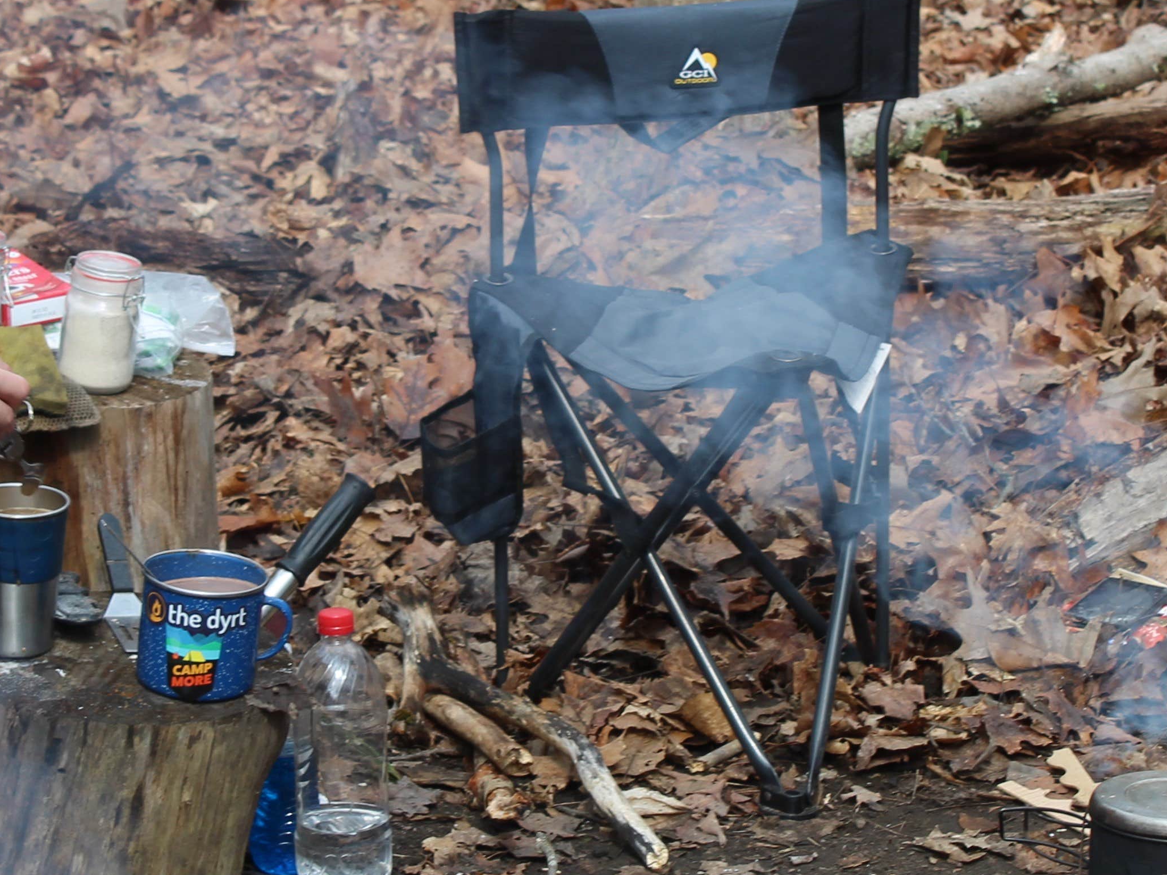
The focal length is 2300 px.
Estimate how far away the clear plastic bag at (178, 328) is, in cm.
453.5
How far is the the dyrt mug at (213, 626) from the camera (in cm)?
349.4
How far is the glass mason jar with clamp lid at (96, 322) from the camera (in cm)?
409.8
